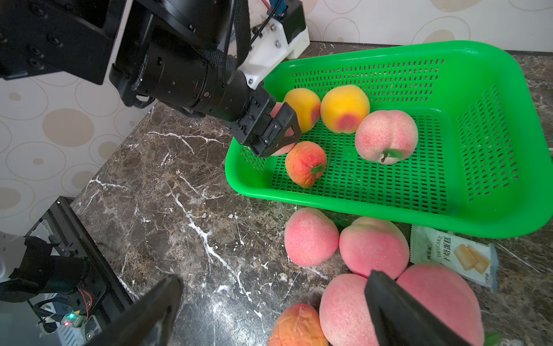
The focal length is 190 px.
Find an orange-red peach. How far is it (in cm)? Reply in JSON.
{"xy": [306, 157], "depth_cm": 30.4}
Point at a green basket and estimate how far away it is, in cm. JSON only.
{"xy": [473, 184], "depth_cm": 25.8}
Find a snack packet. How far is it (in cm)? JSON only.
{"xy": [471, 257], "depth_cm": 23.7}
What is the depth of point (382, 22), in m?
0.456
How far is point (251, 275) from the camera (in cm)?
32.2
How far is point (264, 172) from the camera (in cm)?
38.5
